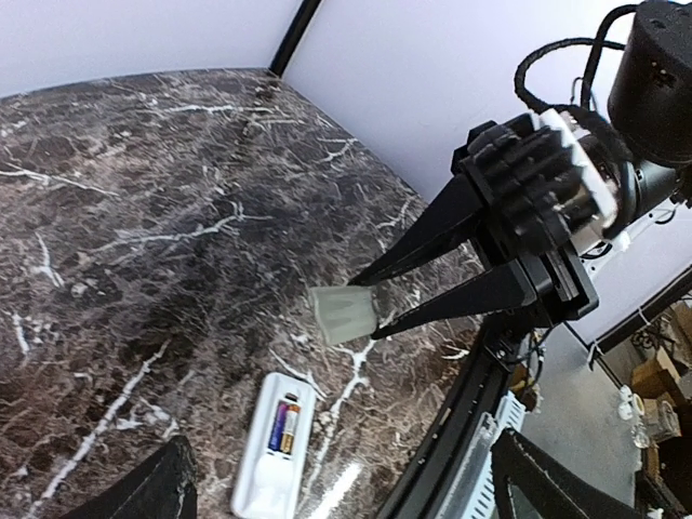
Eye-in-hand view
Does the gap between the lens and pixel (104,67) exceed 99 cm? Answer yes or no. No.
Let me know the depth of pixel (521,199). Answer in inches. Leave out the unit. 5.6
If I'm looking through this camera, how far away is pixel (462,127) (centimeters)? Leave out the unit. 69.4
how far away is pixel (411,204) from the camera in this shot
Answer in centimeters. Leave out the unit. 67.6
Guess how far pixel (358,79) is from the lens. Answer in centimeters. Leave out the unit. 77.8
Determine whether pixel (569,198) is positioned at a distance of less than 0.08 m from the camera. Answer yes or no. No.
